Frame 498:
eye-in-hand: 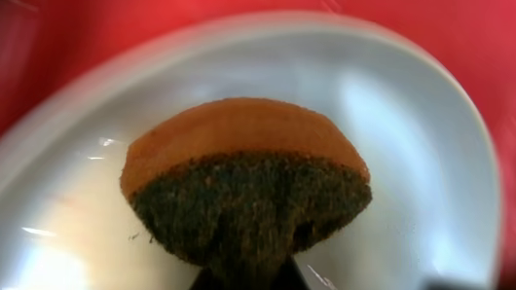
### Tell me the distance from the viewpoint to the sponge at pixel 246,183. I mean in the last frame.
That's 0.066 m.

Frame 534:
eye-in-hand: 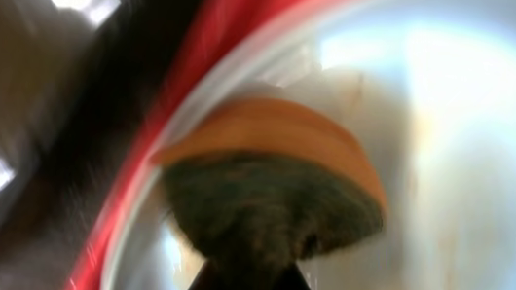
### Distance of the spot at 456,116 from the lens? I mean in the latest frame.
The camera is 0.102 m from the spot at 456,116.

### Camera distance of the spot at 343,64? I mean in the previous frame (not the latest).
0.098 m.

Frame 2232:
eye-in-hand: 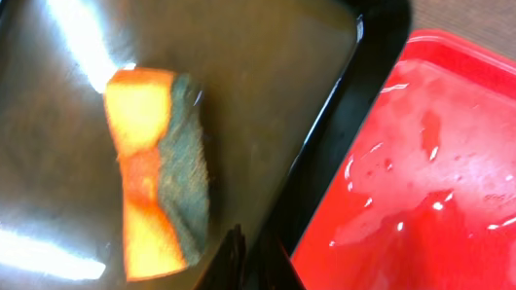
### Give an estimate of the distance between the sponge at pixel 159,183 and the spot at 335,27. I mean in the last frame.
I'd say 0.126 m.

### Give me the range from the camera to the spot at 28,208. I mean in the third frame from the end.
The camera is 0.072 m from the spot at 28,208.

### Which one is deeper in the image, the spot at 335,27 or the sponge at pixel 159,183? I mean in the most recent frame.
The spot at 335,27, by depth.

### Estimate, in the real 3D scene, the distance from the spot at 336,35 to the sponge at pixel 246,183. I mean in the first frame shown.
About 0.056 m, straight-line.

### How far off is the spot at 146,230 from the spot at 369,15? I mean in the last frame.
It's about 0.154 m.

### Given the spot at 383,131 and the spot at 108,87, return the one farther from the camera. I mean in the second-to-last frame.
The spot at 383,131.

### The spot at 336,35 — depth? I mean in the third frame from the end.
I'd say 0.094 m.

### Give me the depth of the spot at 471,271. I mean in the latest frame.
About 0.226 m.

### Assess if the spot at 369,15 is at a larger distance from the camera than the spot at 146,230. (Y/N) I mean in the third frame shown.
Y

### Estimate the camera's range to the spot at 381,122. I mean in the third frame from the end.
Maybe 0.109 m.

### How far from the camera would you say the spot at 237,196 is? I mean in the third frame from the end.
About 0.066 m.

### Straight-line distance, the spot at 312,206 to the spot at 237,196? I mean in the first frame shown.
About 0.017 m apart.

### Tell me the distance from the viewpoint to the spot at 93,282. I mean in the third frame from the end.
It's about 0.085 m away.

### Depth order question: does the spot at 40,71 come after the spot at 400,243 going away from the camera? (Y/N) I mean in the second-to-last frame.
N

